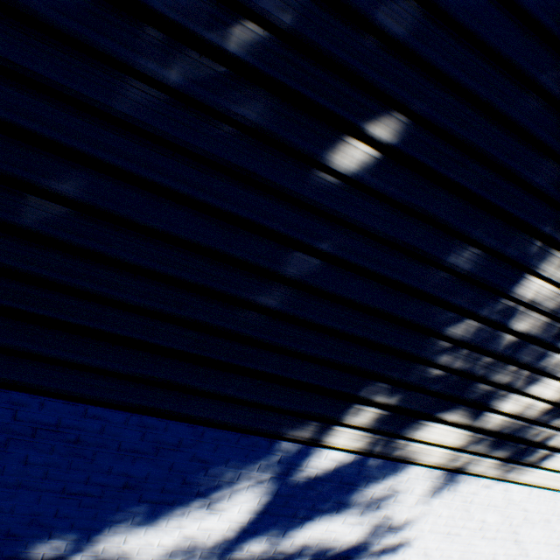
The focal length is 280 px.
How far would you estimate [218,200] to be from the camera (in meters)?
1.11

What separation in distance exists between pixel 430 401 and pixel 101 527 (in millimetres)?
1946

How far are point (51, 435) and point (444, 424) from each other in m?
2.12

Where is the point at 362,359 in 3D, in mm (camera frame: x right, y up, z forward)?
(433, -415, 1468)

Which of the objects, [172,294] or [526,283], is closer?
[172,294]

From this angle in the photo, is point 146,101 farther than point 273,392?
No

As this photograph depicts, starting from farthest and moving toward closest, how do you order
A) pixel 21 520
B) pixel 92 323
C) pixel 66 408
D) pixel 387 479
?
pixel 387 479 → pixel 21 520 → pixel 66 408 → pixel 92 323

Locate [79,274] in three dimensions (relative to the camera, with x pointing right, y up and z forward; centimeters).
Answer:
(-79, 2, 110)

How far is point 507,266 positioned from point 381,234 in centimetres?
75

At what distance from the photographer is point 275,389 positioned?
1.43 meters

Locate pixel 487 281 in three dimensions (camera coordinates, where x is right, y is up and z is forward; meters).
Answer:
(1.08, -0.01, 1.46)

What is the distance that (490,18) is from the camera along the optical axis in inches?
42.8

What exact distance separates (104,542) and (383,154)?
243cm

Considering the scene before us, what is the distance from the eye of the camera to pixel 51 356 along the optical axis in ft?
3.86

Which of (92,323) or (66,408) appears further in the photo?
(66,408)

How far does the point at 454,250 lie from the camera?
1.37 meters

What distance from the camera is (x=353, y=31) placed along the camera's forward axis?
1.02 m

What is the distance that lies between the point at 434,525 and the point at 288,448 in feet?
4.70

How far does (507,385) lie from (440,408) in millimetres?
458

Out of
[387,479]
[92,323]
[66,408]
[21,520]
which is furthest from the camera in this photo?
[387,479]

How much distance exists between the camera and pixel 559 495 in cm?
220

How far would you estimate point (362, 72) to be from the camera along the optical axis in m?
1.06

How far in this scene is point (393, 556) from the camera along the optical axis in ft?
6.73
